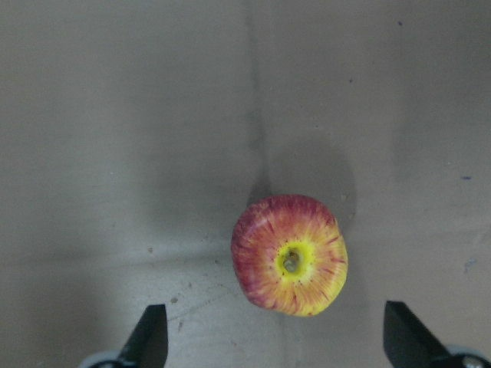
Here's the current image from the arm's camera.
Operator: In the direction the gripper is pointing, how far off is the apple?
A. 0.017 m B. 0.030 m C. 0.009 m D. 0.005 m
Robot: B. 0.030 m
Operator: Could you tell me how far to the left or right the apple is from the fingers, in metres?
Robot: 0.010 m to the right.
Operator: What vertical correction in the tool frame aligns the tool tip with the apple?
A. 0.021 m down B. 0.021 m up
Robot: B. 0.021 m up
